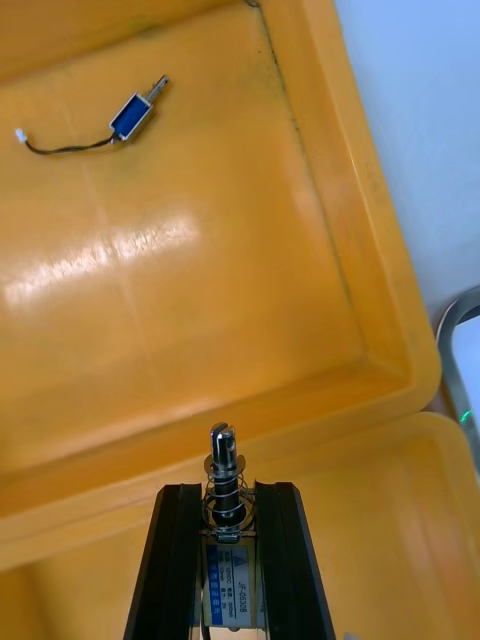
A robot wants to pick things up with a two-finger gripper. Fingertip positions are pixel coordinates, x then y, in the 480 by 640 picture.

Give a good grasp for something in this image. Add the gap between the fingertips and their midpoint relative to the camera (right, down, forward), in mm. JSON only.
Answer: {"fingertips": [[123, 92], [164, 125]], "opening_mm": 37, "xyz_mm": [-60, -140, 272]}

